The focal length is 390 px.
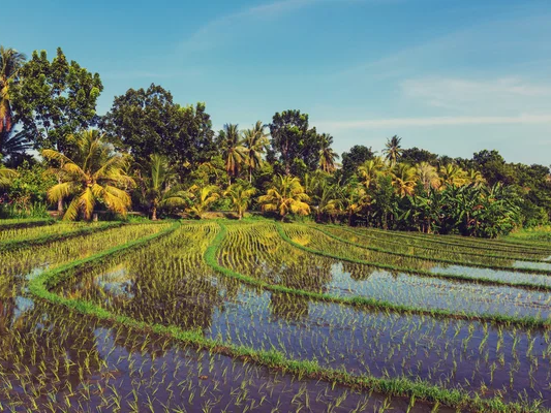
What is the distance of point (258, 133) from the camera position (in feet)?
113

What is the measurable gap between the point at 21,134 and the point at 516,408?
25.1m

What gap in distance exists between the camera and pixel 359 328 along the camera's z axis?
221 inches

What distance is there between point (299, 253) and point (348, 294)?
502 cm

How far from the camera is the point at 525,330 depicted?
5.77m

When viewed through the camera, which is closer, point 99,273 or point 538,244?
point 99,273

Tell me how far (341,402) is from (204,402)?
1.25 metres

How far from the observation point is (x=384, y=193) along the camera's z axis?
2380 centimetres

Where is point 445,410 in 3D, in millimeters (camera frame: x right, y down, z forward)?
(1539, 1854, 3546)

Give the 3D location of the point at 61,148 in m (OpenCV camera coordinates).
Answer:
(-10.88, -2.97, 20.00)

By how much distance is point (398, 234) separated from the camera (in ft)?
66.1

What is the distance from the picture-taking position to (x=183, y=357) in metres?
4.43

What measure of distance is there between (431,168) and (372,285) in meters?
26.5

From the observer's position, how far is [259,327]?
5.56 meters

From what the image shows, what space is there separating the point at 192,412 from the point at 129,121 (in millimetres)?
21773

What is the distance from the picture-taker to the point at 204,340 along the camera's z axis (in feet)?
15.6

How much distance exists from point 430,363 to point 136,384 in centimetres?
321

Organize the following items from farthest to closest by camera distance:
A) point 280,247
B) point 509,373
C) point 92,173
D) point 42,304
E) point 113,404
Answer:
1. point 92,173
2. point 280,247
3. point 42,304
4. point 509,373
5. point 113,404

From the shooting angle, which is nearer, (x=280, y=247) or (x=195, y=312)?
(x=195, y=312)

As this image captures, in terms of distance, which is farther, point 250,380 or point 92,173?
point 92,173

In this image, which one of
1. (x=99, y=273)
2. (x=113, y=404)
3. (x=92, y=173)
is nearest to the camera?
(x=113, y=404)

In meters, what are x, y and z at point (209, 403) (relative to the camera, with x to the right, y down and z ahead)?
(-0.59, 1.76, 3.50)

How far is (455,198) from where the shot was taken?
21045mm
